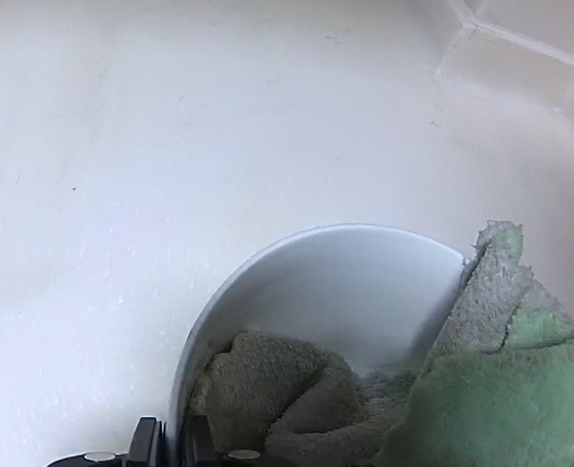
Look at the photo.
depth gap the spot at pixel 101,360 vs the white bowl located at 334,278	1.2 inches
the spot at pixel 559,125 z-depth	18.5 inches
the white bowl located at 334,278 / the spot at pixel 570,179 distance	13.1 inches
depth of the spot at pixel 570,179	16.9 inches
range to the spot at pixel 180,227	10.9 inches
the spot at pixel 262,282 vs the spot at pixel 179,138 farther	the spot at pixel 179,138
